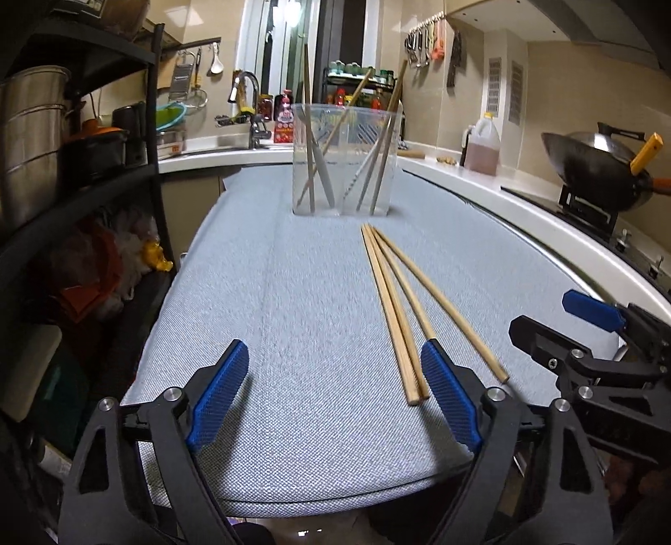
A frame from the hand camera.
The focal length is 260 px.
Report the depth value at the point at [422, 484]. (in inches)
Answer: 3.2 in
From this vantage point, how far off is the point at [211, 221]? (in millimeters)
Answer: 325 mm
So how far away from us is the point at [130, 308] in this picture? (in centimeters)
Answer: 57.3 cm
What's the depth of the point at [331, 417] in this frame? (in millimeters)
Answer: 108 mm
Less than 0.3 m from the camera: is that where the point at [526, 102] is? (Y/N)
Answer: N
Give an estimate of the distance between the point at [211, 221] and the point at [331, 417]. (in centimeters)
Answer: 30.9 cm
